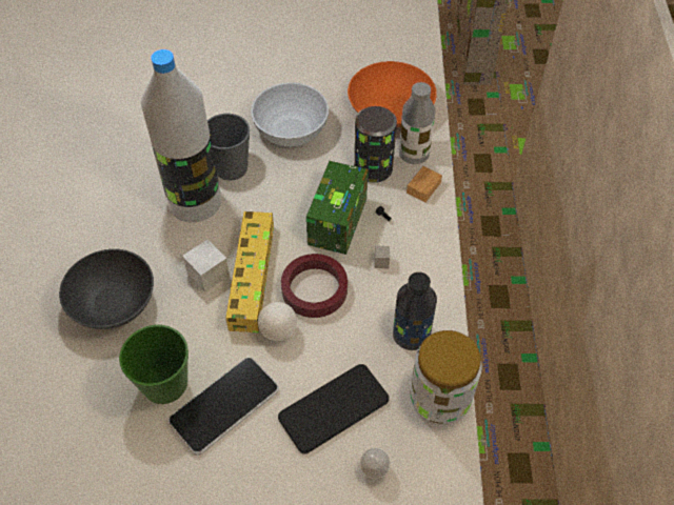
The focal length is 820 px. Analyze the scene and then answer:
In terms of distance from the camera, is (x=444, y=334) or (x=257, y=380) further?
(x=257, y=380)

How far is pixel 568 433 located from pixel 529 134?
2.804 feet

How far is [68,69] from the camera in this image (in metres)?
1.546

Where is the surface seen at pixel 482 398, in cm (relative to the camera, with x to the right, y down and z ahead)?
(37.2, 37.2, 209.8)

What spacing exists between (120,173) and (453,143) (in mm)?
1426

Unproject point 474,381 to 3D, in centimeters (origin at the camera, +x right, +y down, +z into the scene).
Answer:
(17.7, 16.6, 106.2)

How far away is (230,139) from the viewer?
4.560ft

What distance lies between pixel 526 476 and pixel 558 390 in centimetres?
22.2

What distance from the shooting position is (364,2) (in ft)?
5.442

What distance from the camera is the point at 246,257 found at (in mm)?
1252

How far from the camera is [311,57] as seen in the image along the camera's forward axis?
156.6 cm

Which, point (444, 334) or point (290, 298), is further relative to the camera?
point (290, 298)

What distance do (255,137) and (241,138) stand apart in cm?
7.2

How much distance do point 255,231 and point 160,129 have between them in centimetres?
21.9

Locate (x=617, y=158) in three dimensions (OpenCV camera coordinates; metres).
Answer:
(0.529, -0.178, 1.553)

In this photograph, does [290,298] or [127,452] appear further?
[290,298]

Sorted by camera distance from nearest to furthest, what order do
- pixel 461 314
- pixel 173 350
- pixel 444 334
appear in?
1. pixel 444 334
2. pixel 173 350
3. pixel 461 314

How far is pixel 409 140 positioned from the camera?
4.484 feet

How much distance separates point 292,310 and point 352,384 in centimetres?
13.7

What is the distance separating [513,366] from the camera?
2.150 metres

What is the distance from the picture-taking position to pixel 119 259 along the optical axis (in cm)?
126.0

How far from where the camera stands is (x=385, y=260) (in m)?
1.268

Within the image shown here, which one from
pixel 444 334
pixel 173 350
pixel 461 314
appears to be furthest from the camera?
pixel 461 314
